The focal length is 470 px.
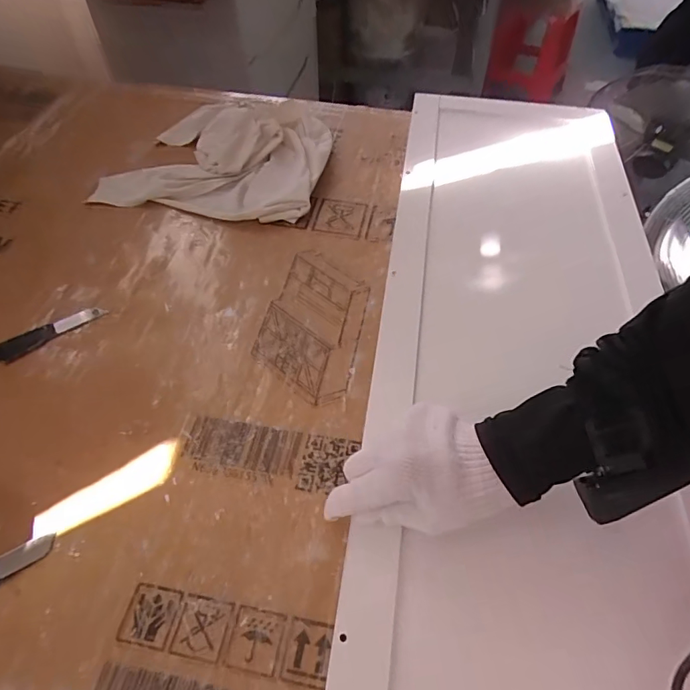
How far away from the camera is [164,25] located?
3.437 feet

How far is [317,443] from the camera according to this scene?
1.373ft

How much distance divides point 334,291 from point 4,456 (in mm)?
342

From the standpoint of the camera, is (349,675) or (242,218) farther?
(242,218)

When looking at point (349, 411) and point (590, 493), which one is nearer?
point (590, 493)

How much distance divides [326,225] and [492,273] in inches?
8.20

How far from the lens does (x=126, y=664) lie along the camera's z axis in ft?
1.049

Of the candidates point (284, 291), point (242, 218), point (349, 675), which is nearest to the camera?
point (349, 675)

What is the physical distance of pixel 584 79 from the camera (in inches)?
89.24

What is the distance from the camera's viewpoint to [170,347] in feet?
1.578

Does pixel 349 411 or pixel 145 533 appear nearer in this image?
pixel 145 533

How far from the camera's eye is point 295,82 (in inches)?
67.07

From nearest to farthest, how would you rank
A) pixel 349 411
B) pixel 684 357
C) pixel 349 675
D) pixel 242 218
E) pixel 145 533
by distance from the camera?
pixel 684 357 → pixel 349 675 → pixel 145 533 → pixel 349 411 → pixel 242 218

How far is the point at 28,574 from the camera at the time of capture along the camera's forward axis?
0.349 metres

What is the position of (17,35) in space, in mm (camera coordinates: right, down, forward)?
(-699, -660, 1013)

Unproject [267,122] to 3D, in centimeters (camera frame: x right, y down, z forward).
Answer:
(-10.4, -29.7, 63.2)

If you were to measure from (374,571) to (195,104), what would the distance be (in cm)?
73.0

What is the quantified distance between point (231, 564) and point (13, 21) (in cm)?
118.7

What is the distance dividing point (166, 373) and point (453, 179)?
0.436 meters

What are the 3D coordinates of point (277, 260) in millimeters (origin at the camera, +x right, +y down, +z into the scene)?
(-79, -99, 553)

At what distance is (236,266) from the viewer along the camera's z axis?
54.5 centimetres

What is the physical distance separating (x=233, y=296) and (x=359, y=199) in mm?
218

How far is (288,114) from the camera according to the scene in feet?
2.182
